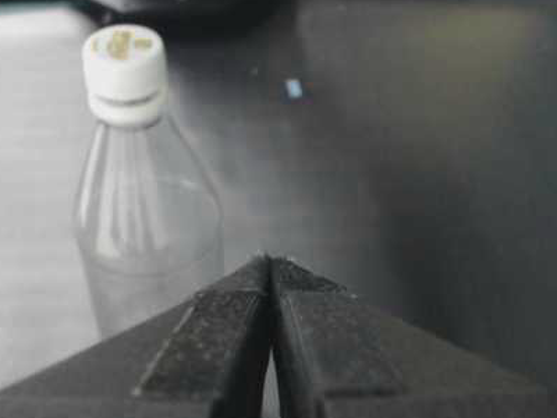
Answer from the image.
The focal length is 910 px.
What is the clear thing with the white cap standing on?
The clear bottle is standing on a dark grey surface.
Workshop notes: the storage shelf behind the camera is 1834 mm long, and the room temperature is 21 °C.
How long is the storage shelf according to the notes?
1834 mm
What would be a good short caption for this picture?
Clear bottle beside a robot gripper
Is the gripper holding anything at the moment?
No, the gripper doesn't appear to be holding anything.
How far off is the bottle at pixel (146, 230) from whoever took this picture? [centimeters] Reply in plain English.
The camera sees the bottle at pixel (146, 230) at a depth of 38.6 cm.
